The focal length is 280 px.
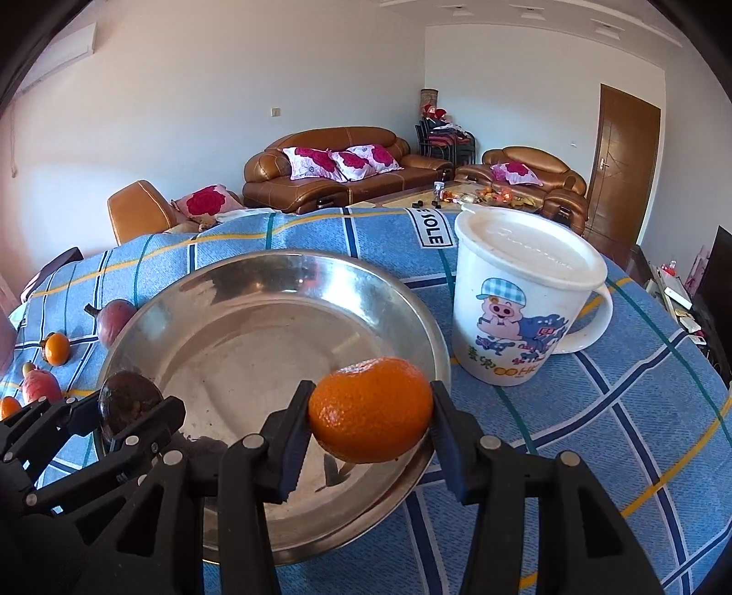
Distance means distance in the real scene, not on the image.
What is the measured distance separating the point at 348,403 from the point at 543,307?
0.11m

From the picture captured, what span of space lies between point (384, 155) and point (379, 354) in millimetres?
2916

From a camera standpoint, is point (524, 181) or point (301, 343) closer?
point (301, 343)

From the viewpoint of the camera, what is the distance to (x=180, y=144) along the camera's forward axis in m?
1.60

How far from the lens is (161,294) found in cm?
18.7

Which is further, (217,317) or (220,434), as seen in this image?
(217,317)

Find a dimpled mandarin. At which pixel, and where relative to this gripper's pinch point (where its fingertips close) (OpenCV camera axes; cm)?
(370, 409), offset (-0.1, -0.6, -4.2)

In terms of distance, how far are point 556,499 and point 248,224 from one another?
301mm

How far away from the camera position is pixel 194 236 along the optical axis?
0.763 ft

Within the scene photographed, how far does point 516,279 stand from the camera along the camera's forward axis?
4.78 inches

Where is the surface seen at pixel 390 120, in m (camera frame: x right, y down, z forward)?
(0.276, -2.589, 3.083)

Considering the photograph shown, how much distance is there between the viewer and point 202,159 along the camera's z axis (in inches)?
71.66

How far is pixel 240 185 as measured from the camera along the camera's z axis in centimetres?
221.3

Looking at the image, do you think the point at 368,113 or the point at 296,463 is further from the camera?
the point at 368,113

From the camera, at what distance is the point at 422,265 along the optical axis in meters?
0.24

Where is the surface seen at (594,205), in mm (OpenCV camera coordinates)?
(3007, -1469, 2647)

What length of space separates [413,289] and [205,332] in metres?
0.18

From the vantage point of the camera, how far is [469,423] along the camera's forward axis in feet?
0.27
